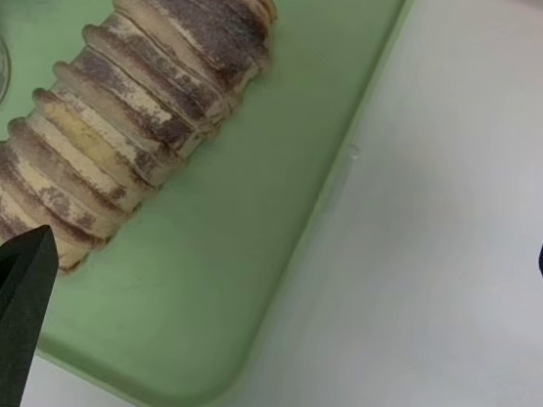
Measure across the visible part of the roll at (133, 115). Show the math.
Physical span ≈ 6.2 cm
Edges: (68, 62), (187, 160)
Apparent span = sqrt((187 - 68)^2 + (160 - 62)^2) = 154 px
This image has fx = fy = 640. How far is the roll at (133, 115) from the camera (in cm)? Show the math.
Distance = focal length * physical span / apparent span = 640 * 6.2 / 154 = 25.8 cm
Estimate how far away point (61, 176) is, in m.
0.253
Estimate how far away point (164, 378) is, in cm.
28.1
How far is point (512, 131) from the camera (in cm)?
26.8
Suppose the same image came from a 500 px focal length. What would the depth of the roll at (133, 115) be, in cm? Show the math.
Distance = focal length * physical span / apparent span = 500 * 6.2 / 154 = 20.1 cm
